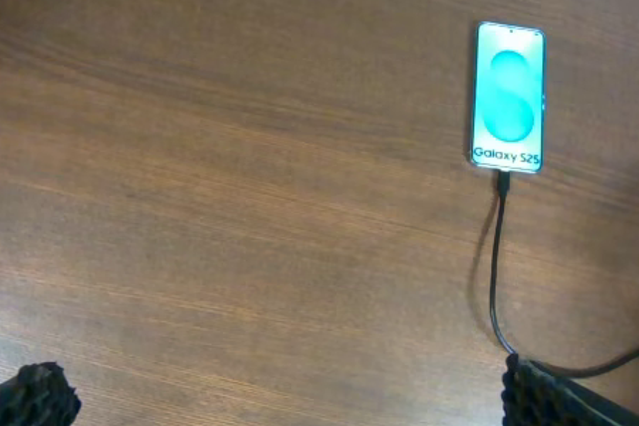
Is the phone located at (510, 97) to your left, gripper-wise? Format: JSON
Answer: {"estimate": false}
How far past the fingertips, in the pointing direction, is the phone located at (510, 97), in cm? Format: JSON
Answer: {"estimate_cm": 38.1}
